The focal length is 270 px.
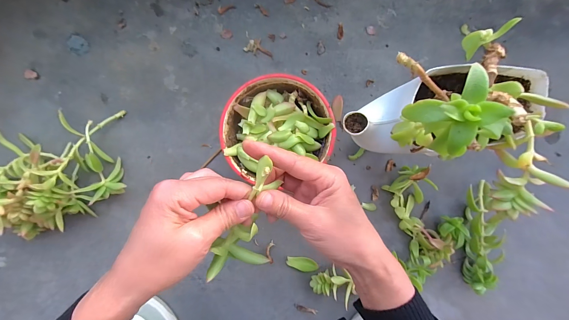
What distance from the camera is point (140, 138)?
1.312 ft

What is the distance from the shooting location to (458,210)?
0.41m

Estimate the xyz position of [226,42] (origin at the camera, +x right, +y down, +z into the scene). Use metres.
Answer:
(-0.087, -0.177, 0.401)

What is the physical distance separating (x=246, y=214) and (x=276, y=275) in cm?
23.0

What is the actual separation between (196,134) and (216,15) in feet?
0.59

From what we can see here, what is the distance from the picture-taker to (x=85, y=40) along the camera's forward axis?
0.40m

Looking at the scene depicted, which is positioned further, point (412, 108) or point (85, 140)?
point (85, 140)

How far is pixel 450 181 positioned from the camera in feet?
1.32

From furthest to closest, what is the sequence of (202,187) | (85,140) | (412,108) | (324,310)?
(324,310)
(85,140)
(202,187)
(412,108)

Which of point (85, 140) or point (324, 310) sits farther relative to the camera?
point (324, 310)

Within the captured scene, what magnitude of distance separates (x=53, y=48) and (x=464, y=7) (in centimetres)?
61.5

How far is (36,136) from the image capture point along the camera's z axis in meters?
0.40

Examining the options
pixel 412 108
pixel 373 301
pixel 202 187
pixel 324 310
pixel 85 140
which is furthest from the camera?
pixel 324 310

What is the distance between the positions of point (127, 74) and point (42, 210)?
21.3cm

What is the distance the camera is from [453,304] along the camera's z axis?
16.51 inches

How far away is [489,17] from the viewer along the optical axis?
1.309ft

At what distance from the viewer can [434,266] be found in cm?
38.3

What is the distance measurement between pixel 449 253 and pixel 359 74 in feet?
0.94

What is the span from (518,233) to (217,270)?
17.81 inches

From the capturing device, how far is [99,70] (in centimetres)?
39.8

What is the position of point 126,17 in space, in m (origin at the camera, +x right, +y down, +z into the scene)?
(-0.236, -0.213, 0.398)

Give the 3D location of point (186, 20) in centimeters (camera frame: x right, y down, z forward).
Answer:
(-14.6, -20.8, 39.8)

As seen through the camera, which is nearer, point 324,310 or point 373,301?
point 373,301
